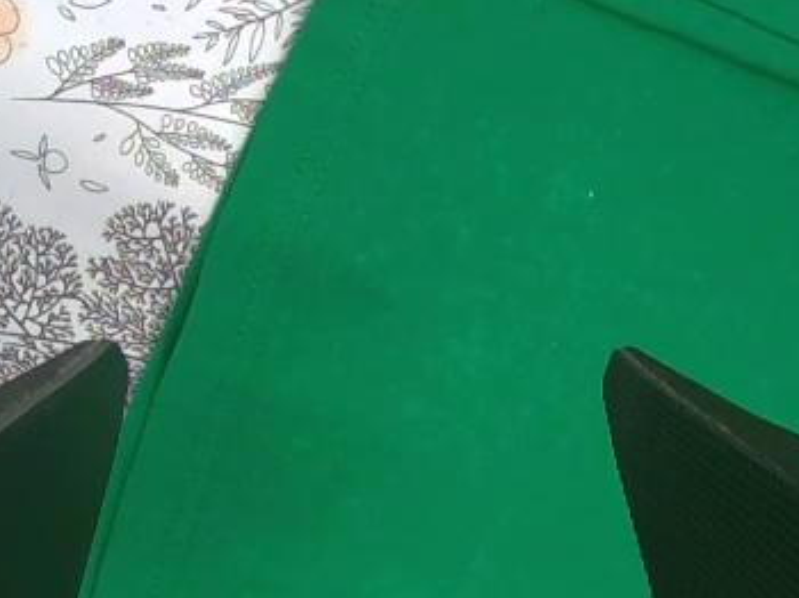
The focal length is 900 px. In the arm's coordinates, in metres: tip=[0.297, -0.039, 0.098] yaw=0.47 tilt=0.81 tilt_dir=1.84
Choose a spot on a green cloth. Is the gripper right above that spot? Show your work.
Green cloth: at (706, 51)
Where the gripper would land: (298, 301)
Offset right in the picture ≈ 0.110 m
Offset up in the picture ≈ 0.065 m
Picture right, in the arm's axes = (cos(yaw), sin(yaw)) = (cos(0.47), sin(0.47)) = (0.892, 0.453)
Picture up, in the arm's axes = (-sin(yaw), cos(yaw)) = (-0.453, 0.892)
Move = offset right × picture right + offset up × picture up = 0.110 × (0.892, 0.453) + 0.065 × (-0.453, 0.892) = (0.069, 0.108) m
New position = tip + move = (0.297, -0.039) + (0.069, 0.108) = (0.366, 0.069) m
Distance to move = √(0.069² + 0.108²) = 0.128 m
Lined up (within 0.02 m)? 0.128 ≥ 0.02, so no
